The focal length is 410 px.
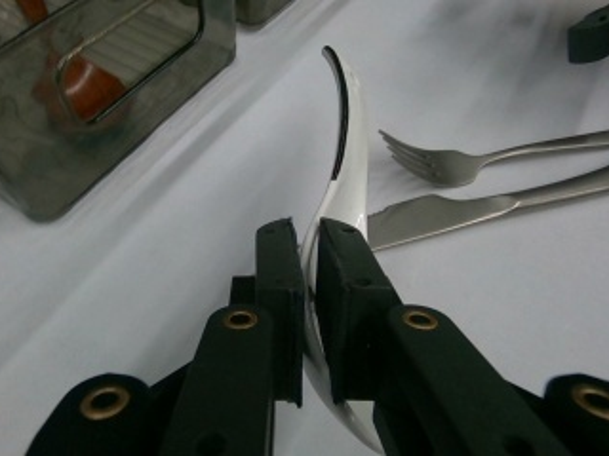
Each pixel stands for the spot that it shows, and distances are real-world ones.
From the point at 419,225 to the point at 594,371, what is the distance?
8.6cm

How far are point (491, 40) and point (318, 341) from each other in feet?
0.877

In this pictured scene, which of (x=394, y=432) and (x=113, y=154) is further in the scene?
(x=113, y=154)

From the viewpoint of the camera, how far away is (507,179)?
217 mm

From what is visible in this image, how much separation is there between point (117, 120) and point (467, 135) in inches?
7.08

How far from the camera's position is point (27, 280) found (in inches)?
6.27

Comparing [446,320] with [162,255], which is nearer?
[446,320]

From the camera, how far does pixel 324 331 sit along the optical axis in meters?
0.093

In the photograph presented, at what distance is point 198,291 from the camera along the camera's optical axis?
0.166 m

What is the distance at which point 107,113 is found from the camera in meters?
0.170

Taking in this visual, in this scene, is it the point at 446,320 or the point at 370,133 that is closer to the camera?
the point at 446,320

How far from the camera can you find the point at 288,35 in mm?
263

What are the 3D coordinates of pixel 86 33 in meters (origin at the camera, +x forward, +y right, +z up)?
(0.142, -0.079, 0.071)

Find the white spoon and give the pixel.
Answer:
(341, 171)

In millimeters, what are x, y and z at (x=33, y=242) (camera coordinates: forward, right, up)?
(168, -117, -6)

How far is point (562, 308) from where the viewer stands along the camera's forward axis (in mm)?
182

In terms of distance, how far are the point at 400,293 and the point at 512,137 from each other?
120 mm

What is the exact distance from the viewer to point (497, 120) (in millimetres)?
241
